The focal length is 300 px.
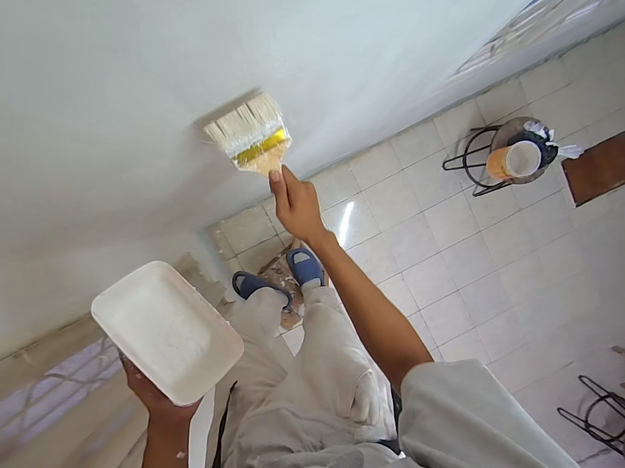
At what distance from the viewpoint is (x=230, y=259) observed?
1954 mm

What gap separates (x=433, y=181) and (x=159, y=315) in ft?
6.146

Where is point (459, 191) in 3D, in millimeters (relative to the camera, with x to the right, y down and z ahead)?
(971, -275, 1952)

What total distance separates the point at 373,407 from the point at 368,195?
160.5 centimetres

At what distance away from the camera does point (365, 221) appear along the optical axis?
2.036m

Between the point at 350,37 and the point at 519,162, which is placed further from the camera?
the point at 519,162

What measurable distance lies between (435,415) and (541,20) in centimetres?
136.7

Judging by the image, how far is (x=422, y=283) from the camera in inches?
78.63

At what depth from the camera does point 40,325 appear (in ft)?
2.183

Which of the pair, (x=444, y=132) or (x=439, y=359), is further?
(x=439, y=359)

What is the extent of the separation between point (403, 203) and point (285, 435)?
1761mm

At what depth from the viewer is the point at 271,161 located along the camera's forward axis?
1.536 feet

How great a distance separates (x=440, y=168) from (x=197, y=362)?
74.09 inches

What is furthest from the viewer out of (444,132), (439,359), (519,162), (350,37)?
(439,359)

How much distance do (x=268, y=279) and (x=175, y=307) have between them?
0.938 meters

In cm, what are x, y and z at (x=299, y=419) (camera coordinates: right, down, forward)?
(-2.0, 28.8, 45.8)

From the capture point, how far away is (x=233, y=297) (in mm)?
1696

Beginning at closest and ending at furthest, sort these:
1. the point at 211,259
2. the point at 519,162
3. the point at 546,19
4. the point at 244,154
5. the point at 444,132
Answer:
the point at 244,154, the point at 546,19, the point at 519,162, the point at 211,259, the point at 444,132

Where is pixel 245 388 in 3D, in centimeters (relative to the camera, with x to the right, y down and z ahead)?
(-14.0, 32.7, 63.3)

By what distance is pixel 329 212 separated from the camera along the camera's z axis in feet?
6.278

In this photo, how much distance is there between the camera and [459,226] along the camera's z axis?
6.547ft

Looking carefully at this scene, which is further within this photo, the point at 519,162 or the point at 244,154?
the point at 519,162

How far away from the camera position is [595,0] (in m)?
1.150
